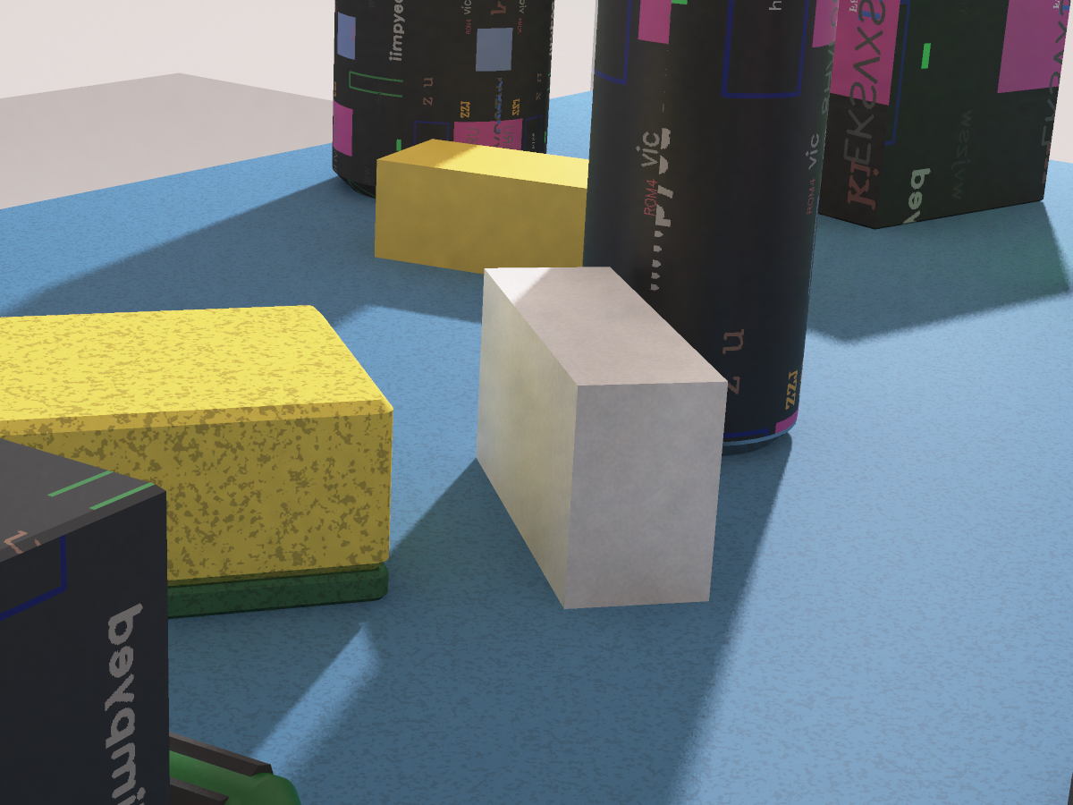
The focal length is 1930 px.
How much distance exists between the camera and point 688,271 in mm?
422

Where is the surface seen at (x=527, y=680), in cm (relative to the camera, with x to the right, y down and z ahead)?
(-0.2, 4.7, 33.0)

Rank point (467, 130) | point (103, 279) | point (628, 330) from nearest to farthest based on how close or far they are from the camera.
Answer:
point (628, 330)
point (103, 279)
point (467, 130)

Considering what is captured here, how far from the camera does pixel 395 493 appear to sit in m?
0.409

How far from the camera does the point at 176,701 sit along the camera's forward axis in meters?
0.316

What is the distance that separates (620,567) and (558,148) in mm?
436

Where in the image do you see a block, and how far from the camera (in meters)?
[600, 436], 0.348 meters

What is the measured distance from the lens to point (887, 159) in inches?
25.88

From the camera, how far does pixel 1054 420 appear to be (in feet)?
1.566

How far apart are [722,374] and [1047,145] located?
1.094 feet

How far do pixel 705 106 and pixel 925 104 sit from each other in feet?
0.897

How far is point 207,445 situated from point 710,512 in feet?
0.306

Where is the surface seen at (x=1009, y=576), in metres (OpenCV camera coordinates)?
(0.094, 0.035, 0.383)

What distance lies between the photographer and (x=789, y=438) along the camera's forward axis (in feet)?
1.492

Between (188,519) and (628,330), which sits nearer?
(188,519)

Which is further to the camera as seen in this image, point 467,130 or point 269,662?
point 467,130

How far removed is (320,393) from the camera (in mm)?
347

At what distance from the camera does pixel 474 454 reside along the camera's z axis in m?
0.433
